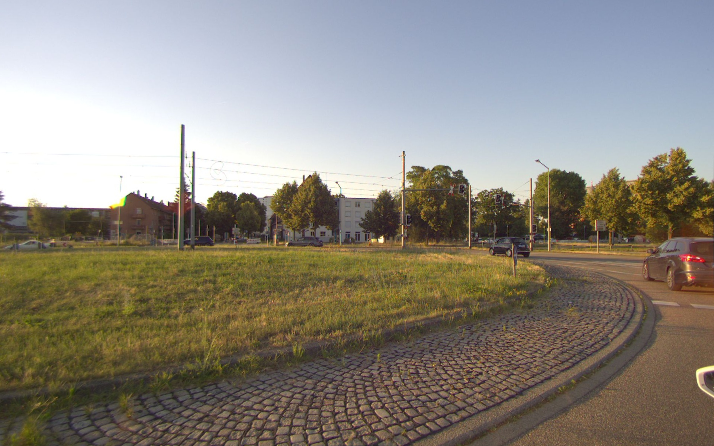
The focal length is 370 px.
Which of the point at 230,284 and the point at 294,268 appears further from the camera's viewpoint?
the point at 294,268

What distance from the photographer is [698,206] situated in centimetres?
3147

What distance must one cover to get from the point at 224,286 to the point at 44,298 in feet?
9.71

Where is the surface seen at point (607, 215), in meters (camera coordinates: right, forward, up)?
(31.26, 46.26, 1.32)

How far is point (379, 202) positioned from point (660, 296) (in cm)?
5969

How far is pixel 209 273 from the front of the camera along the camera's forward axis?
31.7 feet

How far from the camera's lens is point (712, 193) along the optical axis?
35.4 meters

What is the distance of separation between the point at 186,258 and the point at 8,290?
6460 mm

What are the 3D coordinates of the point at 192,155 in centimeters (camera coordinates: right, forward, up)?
(-1536, 3362, 617)

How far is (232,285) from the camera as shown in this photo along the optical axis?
780cm

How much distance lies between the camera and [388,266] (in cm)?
1198

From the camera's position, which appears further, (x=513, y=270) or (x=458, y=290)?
(x=513, y=270)

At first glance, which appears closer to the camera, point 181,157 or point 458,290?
point 458,290

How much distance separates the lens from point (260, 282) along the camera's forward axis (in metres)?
8.43

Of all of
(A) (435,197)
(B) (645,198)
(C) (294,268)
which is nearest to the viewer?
(C) (294,268)

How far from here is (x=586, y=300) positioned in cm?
764

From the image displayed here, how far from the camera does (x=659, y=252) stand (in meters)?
11.1

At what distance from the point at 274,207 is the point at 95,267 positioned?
61.9m

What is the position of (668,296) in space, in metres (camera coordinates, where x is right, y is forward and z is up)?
(7.36, 8.74, -1.63)

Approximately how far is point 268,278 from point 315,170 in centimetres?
5634

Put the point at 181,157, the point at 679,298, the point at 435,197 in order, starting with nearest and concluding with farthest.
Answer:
1. the point at 679,298
2. the point at 181,157
3. the point at 435,197

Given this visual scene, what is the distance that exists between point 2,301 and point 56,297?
2.23 feet

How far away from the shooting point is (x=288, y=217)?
7273cm
